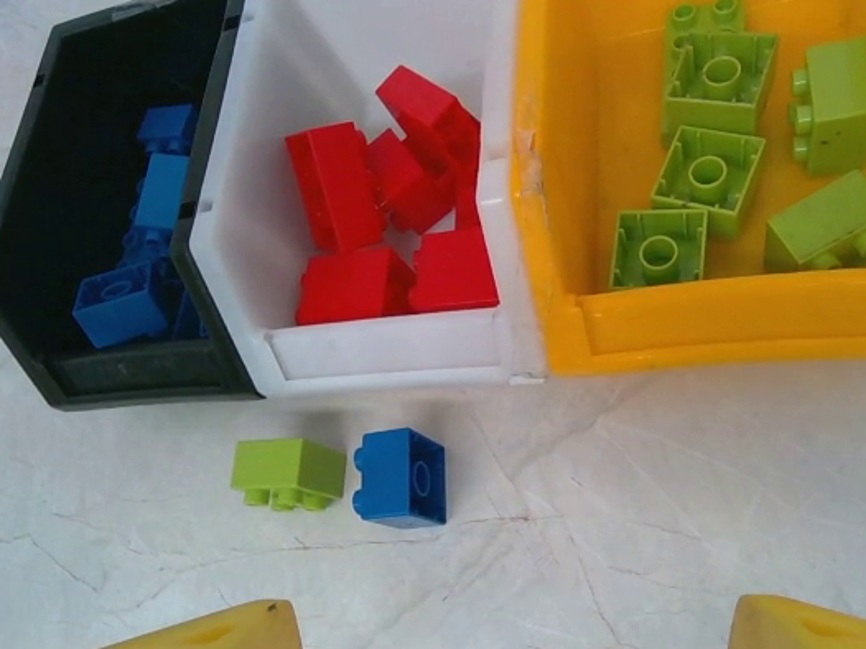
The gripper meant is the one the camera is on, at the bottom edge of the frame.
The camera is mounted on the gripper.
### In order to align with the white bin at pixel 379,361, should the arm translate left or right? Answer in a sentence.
Measured against the claw, the white bin at pixel 379,361 lies left.

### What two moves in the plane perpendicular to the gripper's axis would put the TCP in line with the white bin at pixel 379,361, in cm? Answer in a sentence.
Aligning the claw with the white bin at pixel 379,361 in gripper coordinates takes 4.7cm left and 2.3cm down.

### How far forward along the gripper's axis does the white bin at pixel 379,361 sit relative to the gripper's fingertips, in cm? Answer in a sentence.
The white bin at pixel 379,361 lies ahead of the gripper tips, along the gripper axis, by 14.7cm.

